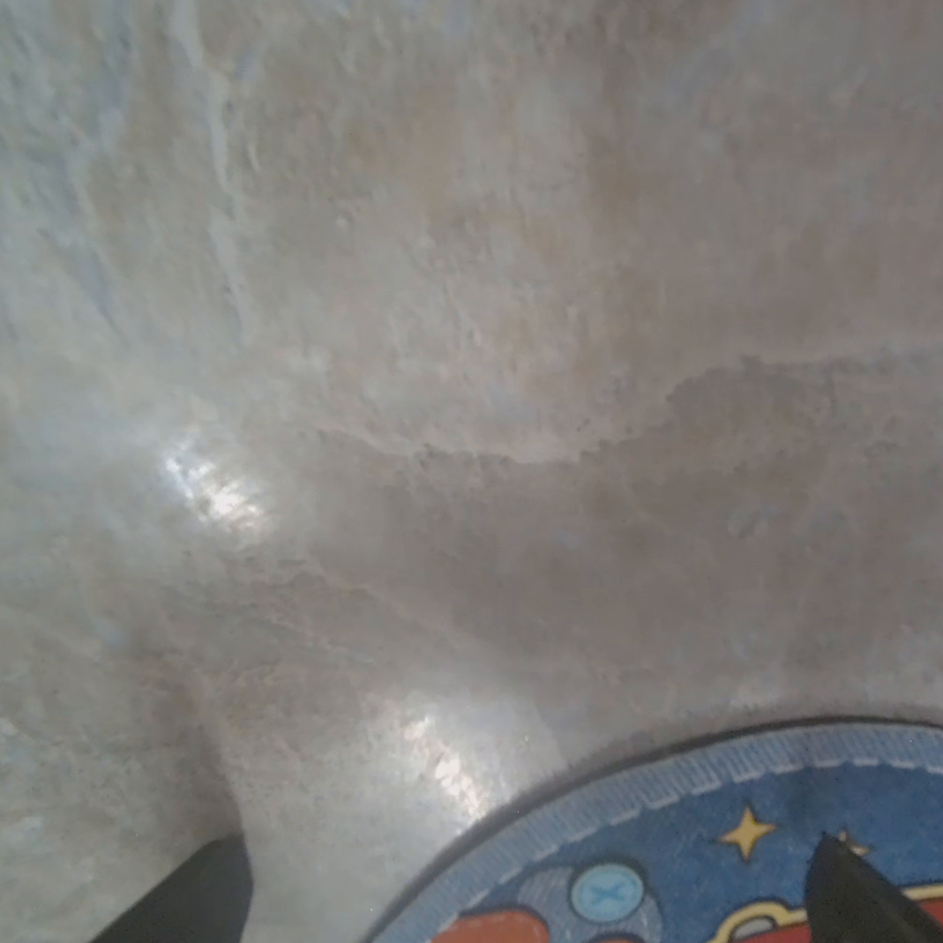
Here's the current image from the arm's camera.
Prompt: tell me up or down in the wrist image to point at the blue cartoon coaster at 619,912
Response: down

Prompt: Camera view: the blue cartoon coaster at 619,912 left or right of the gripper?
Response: right

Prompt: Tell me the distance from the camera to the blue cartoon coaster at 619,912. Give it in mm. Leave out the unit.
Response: 105

